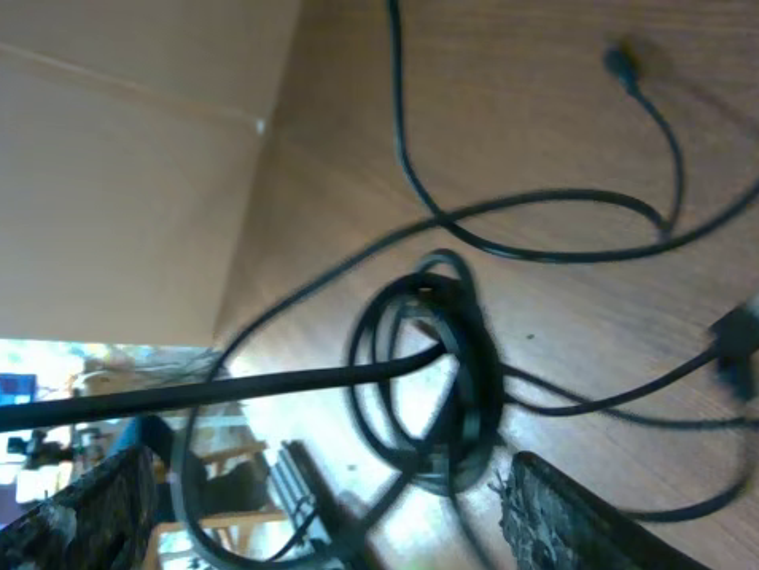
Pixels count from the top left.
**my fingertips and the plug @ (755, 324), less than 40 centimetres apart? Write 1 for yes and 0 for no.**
1

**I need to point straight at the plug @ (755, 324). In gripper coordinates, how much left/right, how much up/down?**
right: 20.9 centimetres, down: 5.2 centimetres

